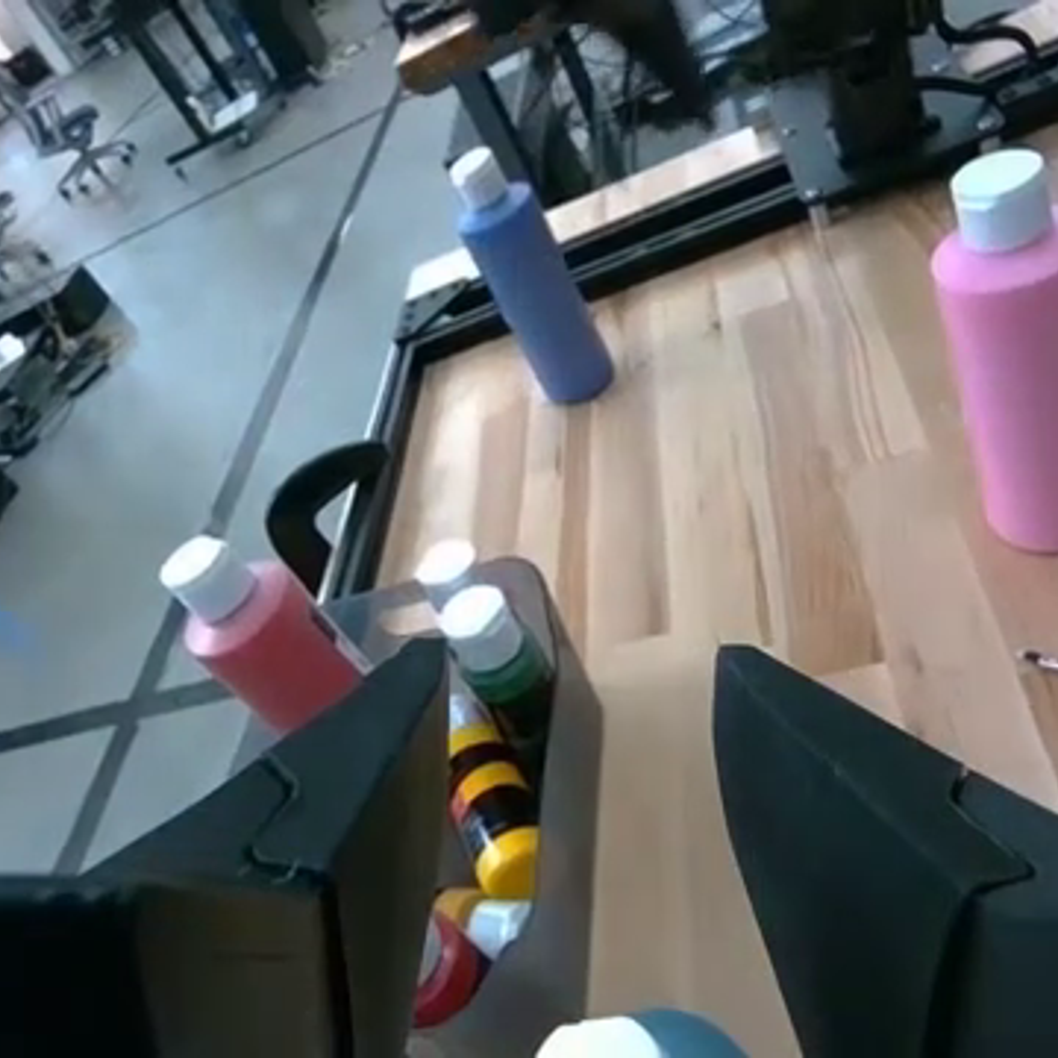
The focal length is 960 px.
Query: To touch the white cap seen at <1000, 186> and then the blue bottle seen at <509, 239>, should the gripper travel to the left or right?
Result: left
Query: To wedge a folded napkin into the gap between the blue bottle seen at <509, 239> and the white cap seen at <1000, 186>, which side of the white cap seen at <1000, 186> should it go against, from the camera's view: right or left?
Result: left
